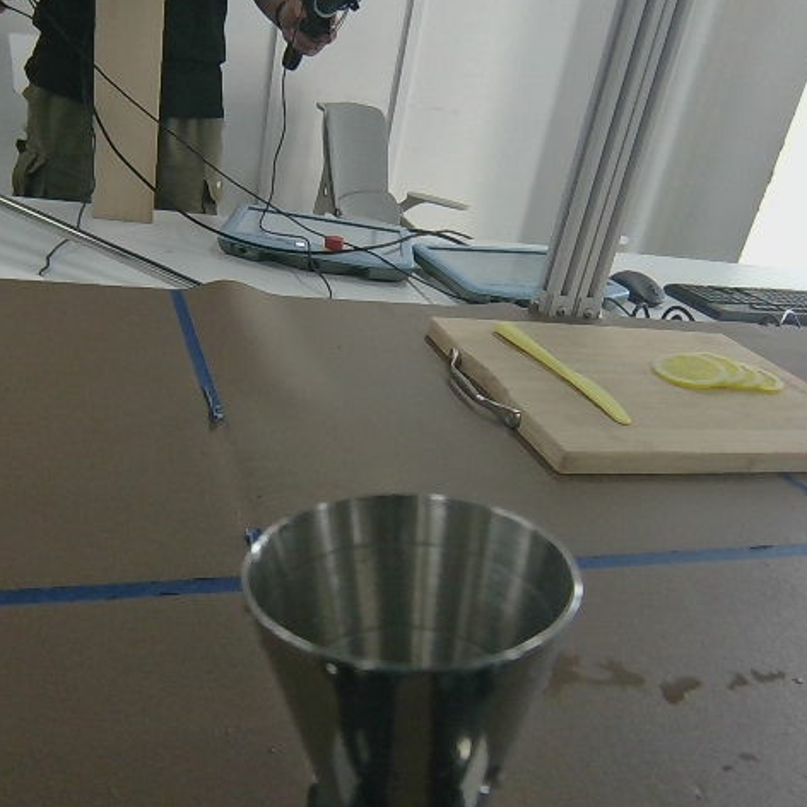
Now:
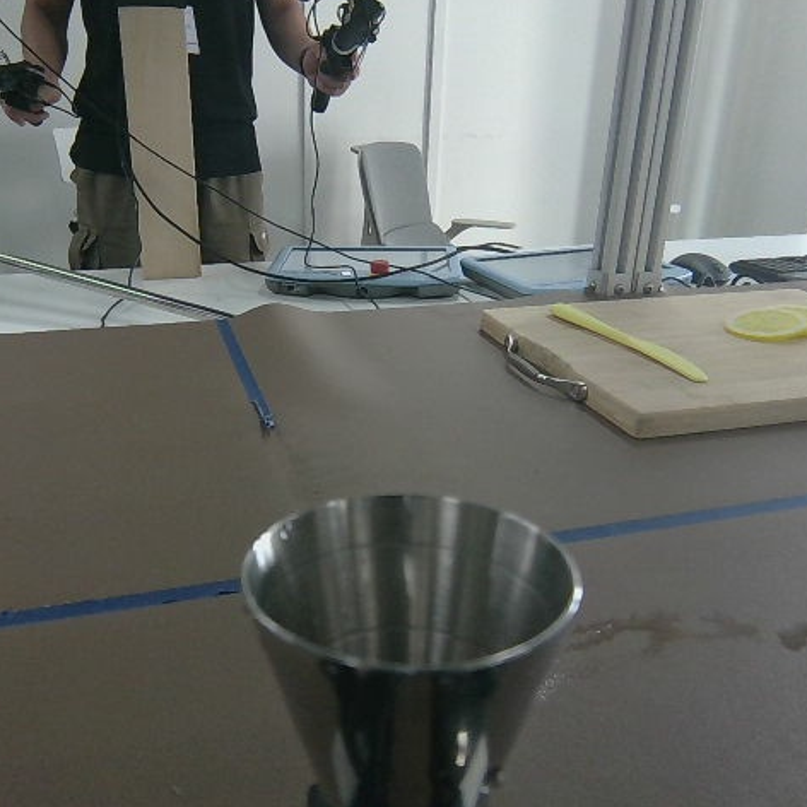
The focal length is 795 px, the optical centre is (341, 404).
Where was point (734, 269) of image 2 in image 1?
[667, 292]
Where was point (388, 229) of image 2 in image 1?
[344, 193]
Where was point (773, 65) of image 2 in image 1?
[734, 90]
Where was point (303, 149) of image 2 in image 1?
[268, 97]
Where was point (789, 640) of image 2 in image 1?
[669, 693]
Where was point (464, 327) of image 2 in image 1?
[411, 331]
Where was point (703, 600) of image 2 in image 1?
[600, 646]
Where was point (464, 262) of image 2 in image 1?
[416, 248]
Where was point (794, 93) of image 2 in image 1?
[748, 120]
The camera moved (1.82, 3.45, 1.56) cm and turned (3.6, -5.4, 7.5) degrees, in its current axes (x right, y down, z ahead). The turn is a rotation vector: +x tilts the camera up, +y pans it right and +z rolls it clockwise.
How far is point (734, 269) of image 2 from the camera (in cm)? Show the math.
Match in image 1: (667, 292)
Lens distortion: small
Without the rotation = (667, 292) rotated by (-3.6, 5.4, -7.5) degrees = (740, 291)
Disparity in y = 291 - 269 = 22 px
Pixels from centre = 291 - 404 = -113 px
Depth = (focal length · move down - pixels from centre · move ahead) / disparity = (795 · 3.45 - (-113) · 1.56) / 22 = (2742.75 - (-176.28)) / 22 = 2919.03 / 22 = 132.7 cm
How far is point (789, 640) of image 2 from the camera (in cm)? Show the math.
Match in image 1: (669, 693)
Lens distortion: small
Without the rotation = (669, 693) rotated by (-3.6, 5.4, -7.5) degrees = (812, 712)
Disparity in y = 712 - 640 = 72 px
Pixels from centre = 712 - 404 = 308 px
Depth = (focal length · move down - pixels from centre · move ahead) / disparity = (795 · 3.45 - 308 · 1.56) / 72 = (2742.75 - 480.48) / 72 = 2262.27 / 72 = 31.4 cm
